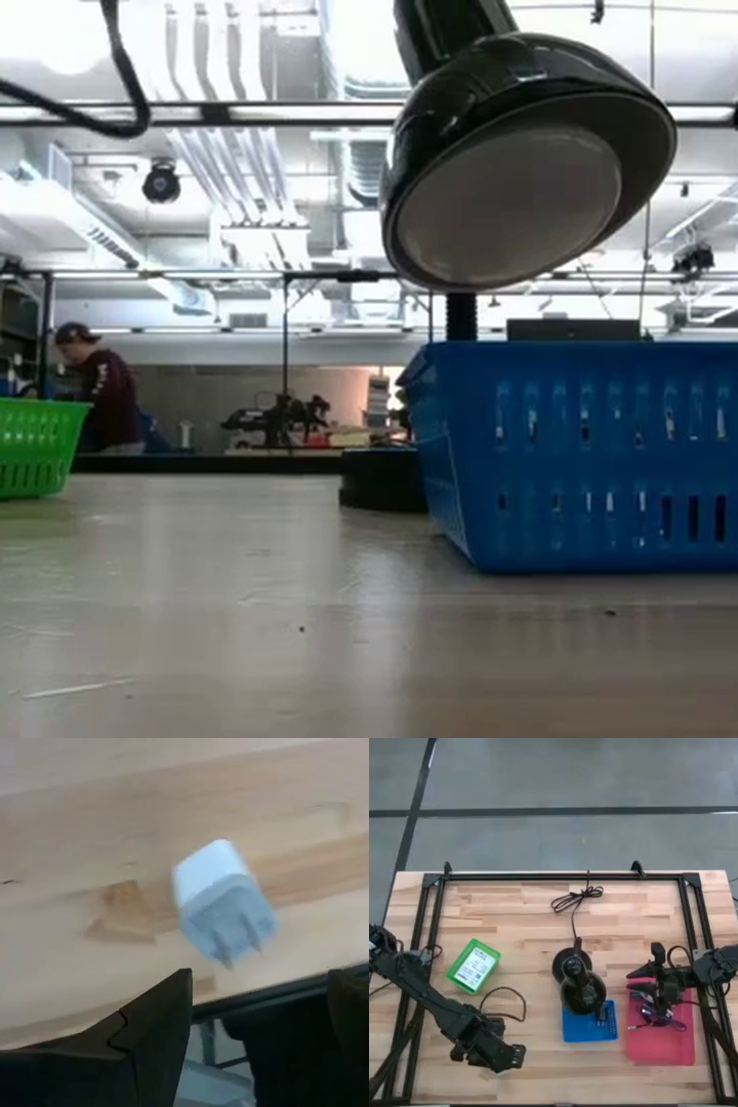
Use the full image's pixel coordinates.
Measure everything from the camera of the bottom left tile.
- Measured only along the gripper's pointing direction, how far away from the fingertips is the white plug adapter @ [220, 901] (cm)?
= 1.9
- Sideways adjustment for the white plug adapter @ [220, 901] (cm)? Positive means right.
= -1.4
